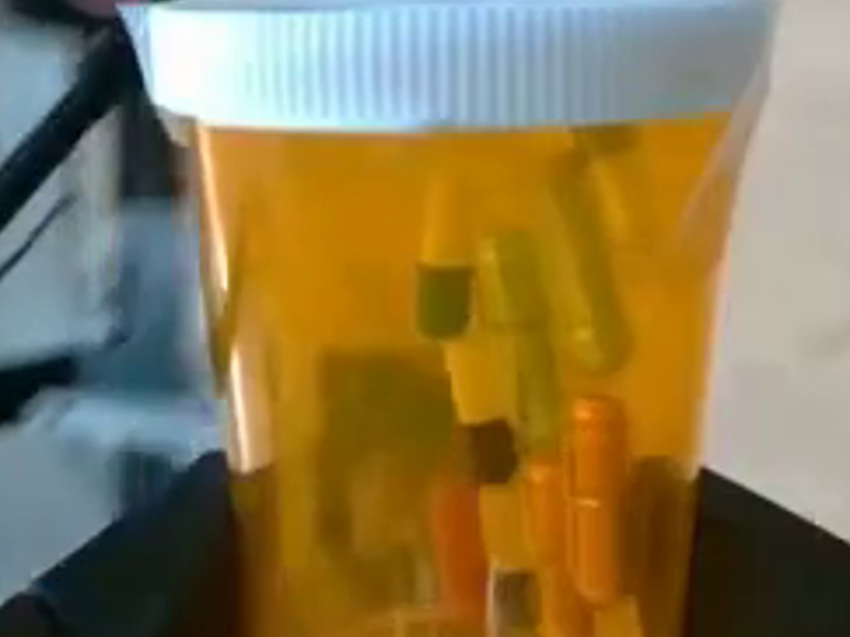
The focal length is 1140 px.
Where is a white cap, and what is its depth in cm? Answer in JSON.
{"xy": [491, 54], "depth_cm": 7.3}
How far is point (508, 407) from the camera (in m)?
0.080
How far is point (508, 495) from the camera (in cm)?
8.2
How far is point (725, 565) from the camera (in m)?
0.085
